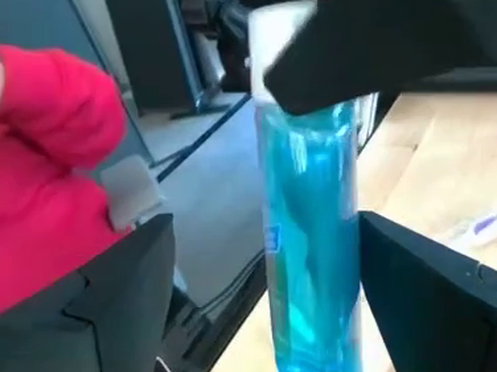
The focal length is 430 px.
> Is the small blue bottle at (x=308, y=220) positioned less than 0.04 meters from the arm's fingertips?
Yes
